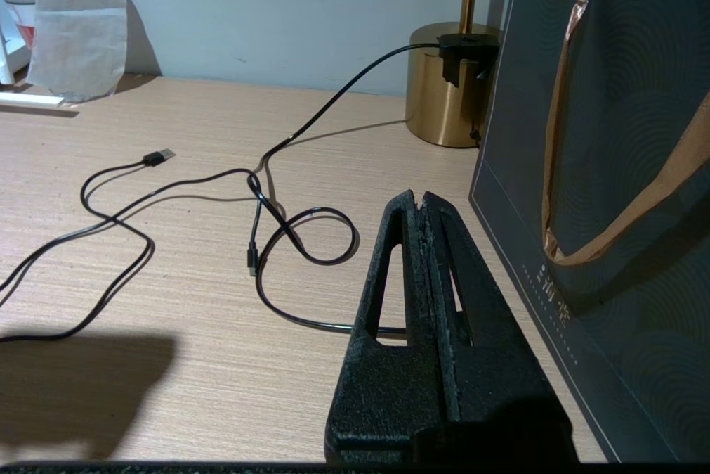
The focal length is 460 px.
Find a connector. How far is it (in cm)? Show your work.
Position in the image: (253, 246)
Opposite edges: (253, 241), (253, 276)
Size in the image = 276 - 241 = 35 px
Actual size ~ 3.1 cm
Depth = focal length * actual size / size in the image = 460 * 3.1 / 35 = 40.7 cm
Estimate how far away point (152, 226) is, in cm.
42.8
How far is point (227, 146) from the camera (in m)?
0.527
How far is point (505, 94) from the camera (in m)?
0.361
